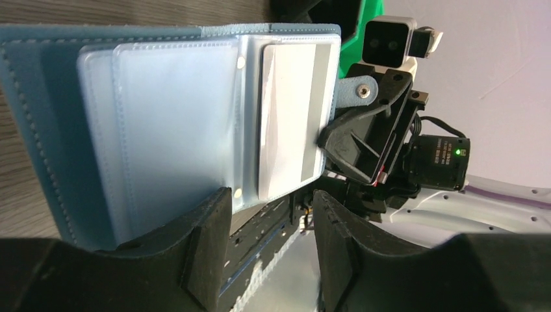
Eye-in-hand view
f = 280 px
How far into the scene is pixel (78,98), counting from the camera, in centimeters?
8.3 centimeters
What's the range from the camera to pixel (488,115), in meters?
0.638 meters
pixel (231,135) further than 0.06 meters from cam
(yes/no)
yes
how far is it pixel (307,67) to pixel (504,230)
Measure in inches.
14.3 inches
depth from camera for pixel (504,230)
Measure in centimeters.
34.7 centimeters
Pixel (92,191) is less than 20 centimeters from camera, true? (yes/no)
yes
